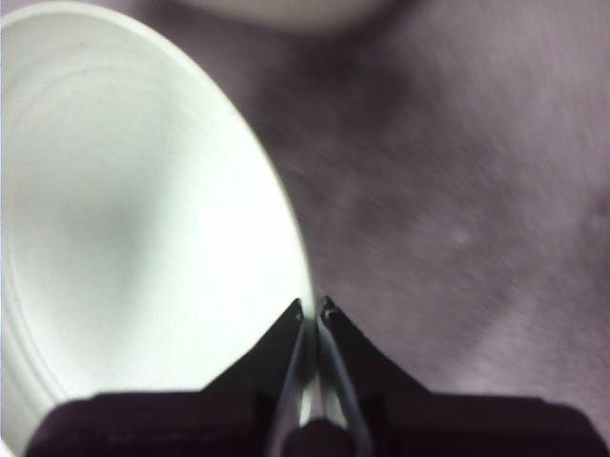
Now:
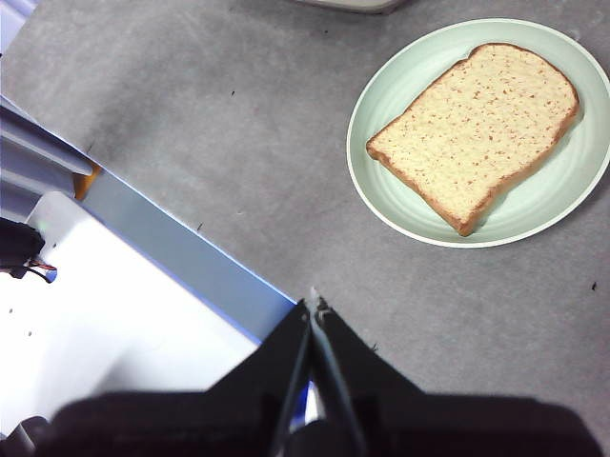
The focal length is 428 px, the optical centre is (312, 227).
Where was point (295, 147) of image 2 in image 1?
hidden
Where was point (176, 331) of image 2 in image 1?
out of view
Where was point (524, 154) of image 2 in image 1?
out of view
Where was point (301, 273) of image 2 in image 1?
out of view
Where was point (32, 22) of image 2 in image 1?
out of view
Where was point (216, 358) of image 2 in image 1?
out of view
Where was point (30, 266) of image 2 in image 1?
out of view
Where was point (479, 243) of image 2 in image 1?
out of view
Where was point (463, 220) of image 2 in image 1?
out of view
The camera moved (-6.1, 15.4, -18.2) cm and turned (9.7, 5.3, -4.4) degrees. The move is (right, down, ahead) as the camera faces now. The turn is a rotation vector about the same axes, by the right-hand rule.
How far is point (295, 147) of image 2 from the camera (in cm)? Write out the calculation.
Match in image 1: hidden, so can't triangulate
Estimated depth ≈ 42.7 cm
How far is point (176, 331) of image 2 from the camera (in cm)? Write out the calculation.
Match in image 1: out of view, so can't triangulate
Estimated depth ≈ 42.0 cm
